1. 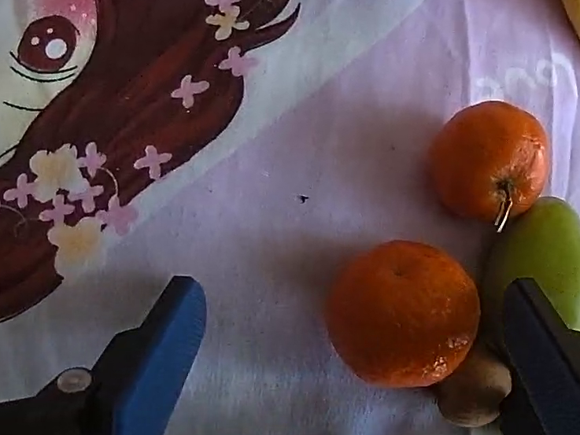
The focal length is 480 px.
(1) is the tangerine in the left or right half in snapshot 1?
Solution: right
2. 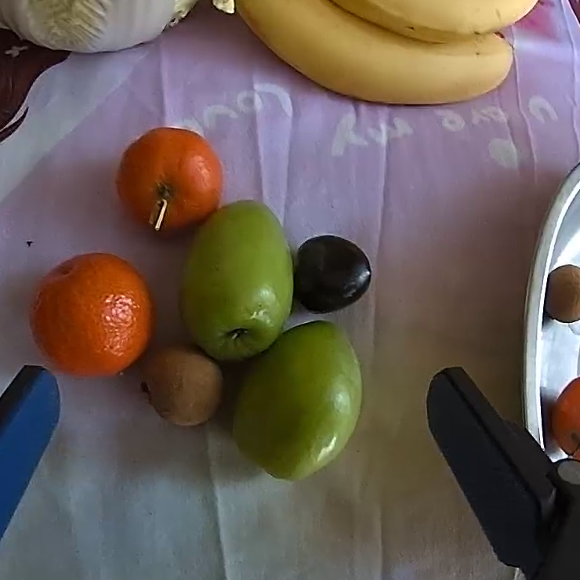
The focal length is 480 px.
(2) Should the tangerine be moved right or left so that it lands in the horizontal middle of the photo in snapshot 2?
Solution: right
